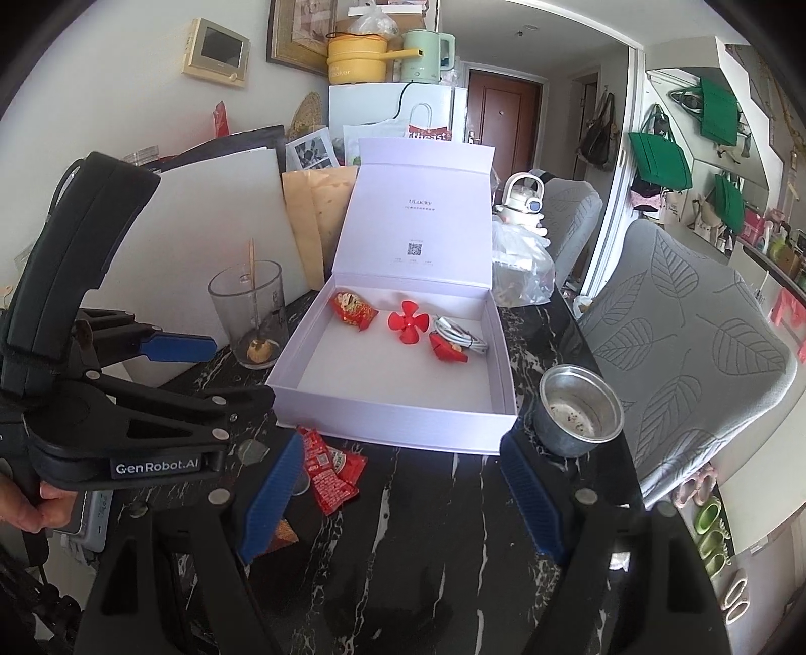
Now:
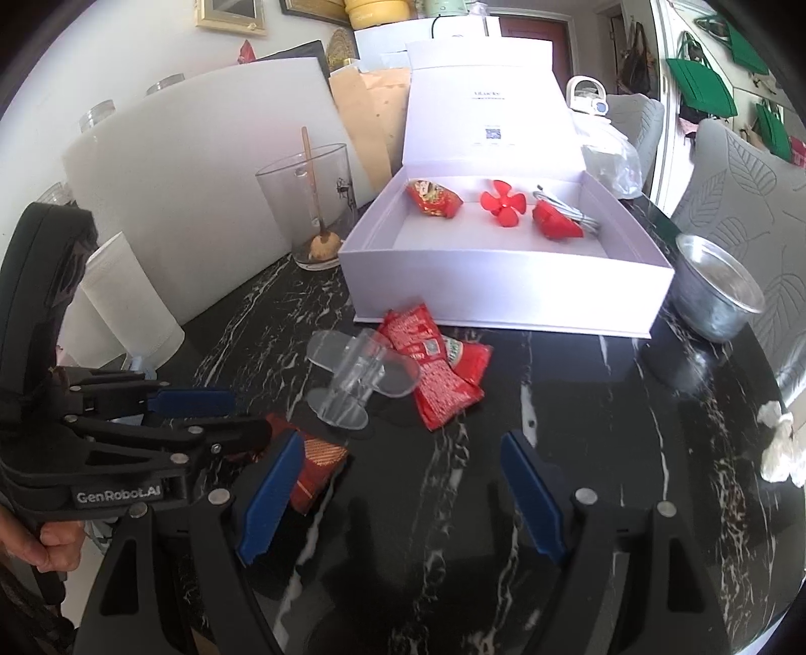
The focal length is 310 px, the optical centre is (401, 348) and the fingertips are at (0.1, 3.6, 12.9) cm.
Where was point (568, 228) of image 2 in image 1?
[455, 356]
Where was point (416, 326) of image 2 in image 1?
[311, 445]
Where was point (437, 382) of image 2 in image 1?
[327, 485]
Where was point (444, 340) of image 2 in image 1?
[332, 454]
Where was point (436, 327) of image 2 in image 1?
[326, 444]
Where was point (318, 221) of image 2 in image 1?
[255, 321]
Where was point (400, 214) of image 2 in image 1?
[321, 326]
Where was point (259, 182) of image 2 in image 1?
[211, 298]
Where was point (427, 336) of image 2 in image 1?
[320, 452]
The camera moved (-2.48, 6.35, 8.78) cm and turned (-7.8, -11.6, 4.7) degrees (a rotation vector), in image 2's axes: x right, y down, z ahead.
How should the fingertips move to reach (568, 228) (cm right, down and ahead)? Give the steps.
Match in image 1: (455, 356)
Lens distortion: too large to triangulate
Depth ≈ 23.8 cm
Right of the camera ≈ 15.3 cm
Down from the camera ≈ -11.0 cm
Offset = (right, down, depth) − fingertips = (15.3, -11.0, 23.8) − (0.1, 3.6, 12.9) = (15.2, -14.6, 10.9) cm
Between the fingers? no
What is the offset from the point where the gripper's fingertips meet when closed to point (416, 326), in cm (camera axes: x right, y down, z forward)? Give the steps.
Match in image 1: (311, 445)
Lens distortion: too large to triangulate
Depth ≈ 18.9 cm
Right of the camera = (x − centre x) × depth / focal length = (416 − 401) × 18.9 / 310 = 0.9 cm
Down from the camera = (y − centre y) × depth / focal length = (326 − 348) × 18.9 / 310 = -1.3 cm
Offset = (right, down, depth) − fingertips = (0.9, -1.3, 18.9) − (0.1, 3.6, 12.9) = (0.8, -4.9, 6.0) cm
Between the fingers? no
